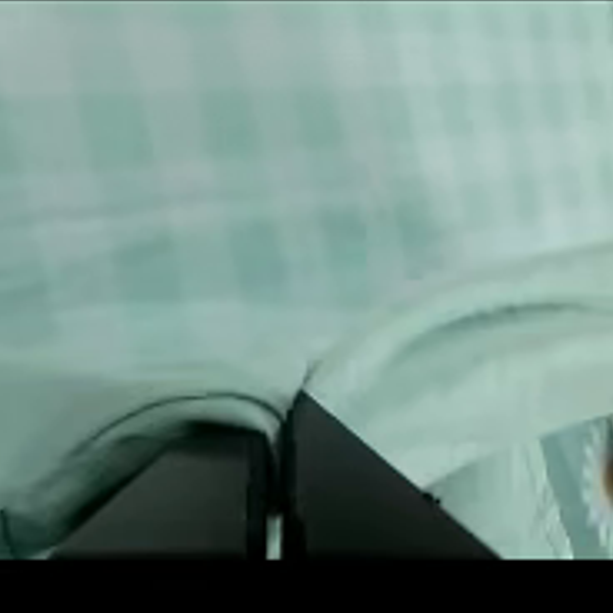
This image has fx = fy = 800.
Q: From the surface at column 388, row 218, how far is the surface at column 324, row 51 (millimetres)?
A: 122 mm.
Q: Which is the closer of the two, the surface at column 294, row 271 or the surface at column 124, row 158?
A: The surface at column 124, row 158.
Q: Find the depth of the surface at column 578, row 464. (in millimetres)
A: 700 mm.
